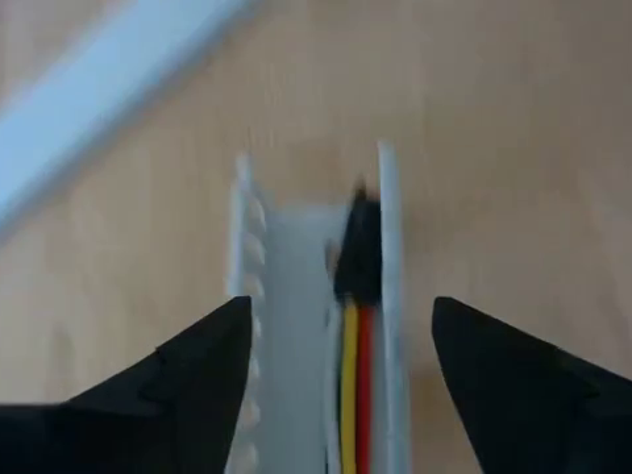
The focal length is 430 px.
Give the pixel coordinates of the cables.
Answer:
(350, 386)

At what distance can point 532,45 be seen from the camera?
7.32 inches

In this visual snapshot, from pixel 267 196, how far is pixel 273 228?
0.052ft

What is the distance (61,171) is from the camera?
0.210m

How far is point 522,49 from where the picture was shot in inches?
7.33

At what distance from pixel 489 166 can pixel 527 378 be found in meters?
0.122

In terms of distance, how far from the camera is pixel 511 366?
7.4cm

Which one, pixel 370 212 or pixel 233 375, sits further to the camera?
pixel 370 212

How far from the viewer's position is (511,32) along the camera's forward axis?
0.189 m

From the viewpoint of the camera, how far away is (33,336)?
0.617 ft

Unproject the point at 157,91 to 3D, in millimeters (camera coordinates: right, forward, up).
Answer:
(-79, 211, 72)

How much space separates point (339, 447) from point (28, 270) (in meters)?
0.163

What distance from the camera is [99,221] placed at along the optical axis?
0.199m

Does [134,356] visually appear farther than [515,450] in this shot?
Yes

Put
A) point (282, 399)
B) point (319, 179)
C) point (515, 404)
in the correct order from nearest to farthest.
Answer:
point (515, 404) → point (282, 399) → point (319, 179)

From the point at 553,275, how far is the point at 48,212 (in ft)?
0.740

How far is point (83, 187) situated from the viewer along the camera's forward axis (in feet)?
0.674

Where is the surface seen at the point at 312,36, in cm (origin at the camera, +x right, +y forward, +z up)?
(-0.2, 20.7, 9.7)
